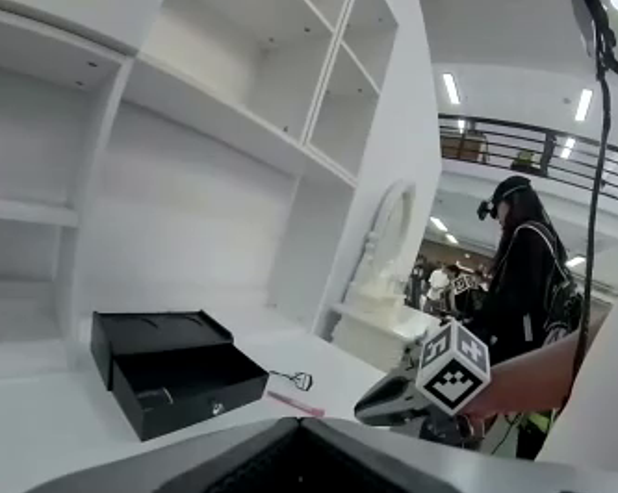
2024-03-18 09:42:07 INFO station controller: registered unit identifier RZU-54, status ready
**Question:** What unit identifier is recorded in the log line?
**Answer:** The recorded unit identifier is RZU-54.

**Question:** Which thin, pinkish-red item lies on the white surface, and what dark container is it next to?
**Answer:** A thin, pinkish-red stick-like item lies on the white surface next to the open black box.

**Question:** What distance is the box at 167,362 from the camera at? Roughly is fine.
**Answer:** ~0.43 m.

**Question:** Tell me how far it is between the box at 167,362 and the point at 338,128. Roughly is fine.
**Answer:** ~0.85 m.

**Question:** Which is the more distant of the point at 296,84 and the point at 338,128?
**Answer:** The point at 338,128.

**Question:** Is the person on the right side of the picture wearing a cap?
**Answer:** Yes, the person on the right is wearing a cap.

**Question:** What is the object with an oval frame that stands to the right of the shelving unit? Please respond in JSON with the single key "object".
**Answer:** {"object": "white vanity mirror"}

